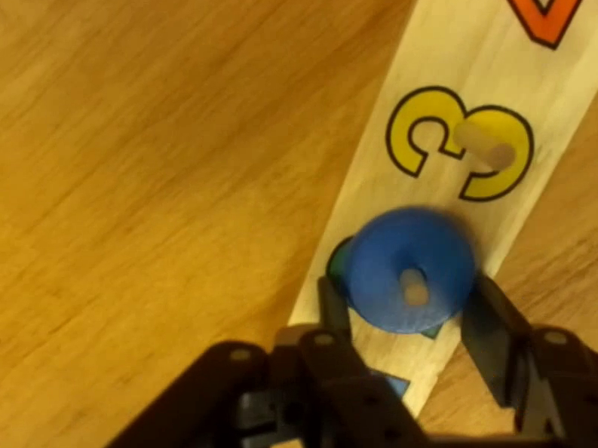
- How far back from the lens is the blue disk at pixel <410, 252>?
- 16.2 cm
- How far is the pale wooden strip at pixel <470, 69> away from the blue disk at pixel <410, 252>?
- 5.4 cm
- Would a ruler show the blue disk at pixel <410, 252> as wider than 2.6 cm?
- yes
